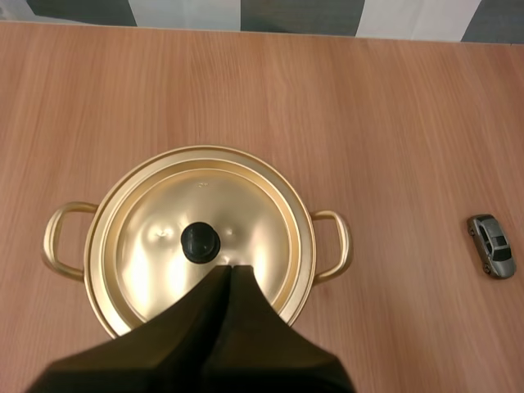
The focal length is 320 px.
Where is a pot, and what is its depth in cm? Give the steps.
Location: (97, 259)
Edges: (43, 250), (347, 227)
Apparent size = √((347 − 43)² + (250 − 227)²) = 305 px
True size ≈ 20.7 cm
Distance from the camera = focal length × true size ÷ apparent size = 320 × 20.7 ÷ 305 = 21.7 cm
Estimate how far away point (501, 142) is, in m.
0.393
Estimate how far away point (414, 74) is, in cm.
41.7
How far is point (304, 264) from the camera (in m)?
0.243
